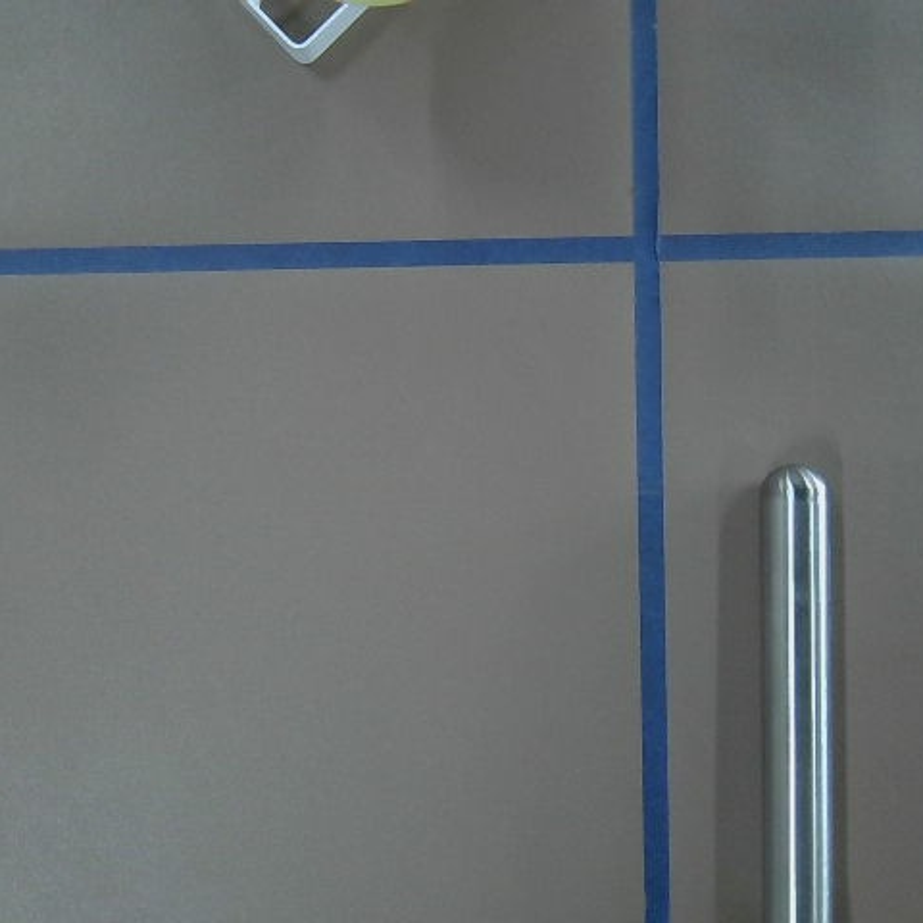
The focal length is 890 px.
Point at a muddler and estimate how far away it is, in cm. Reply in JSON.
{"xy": [798, 695], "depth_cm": 33.8}
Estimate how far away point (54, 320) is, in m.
0.341
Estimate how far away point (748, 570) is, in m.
0.343
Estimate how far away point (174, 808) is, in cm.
34.6
